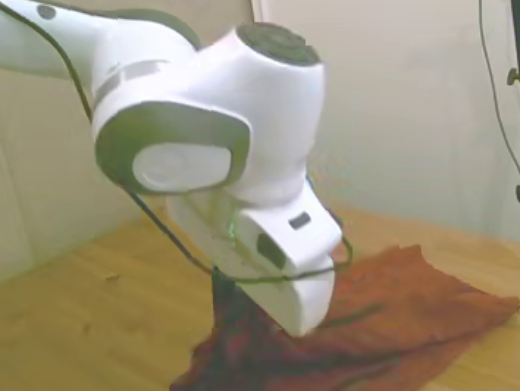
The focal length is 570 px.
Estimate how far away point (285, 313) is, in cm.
51.0
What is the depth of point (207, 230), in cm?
55.9
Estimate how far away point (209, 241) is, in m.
0.563
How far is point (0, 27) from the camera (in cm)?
43.3
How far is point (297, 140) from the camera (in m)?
0.450
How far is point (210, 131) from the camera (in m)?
0.405
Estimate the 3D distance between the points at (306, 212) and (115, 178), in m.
0.165
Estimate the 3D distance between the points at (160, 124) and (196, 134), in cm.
2.5
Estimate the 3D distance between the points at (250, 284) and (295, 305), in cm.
6.4
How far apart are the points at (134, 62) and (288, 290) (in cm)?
23.2
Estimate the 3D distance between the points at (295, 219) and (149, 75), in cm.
17.3
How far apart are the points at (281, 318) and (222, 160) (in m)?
0.182
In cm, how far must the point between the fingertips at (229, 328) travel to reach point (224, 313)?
3.2
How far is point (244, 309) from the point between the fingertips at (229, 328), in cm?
5.4
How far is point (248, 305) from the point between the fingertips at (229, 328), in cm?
5.8
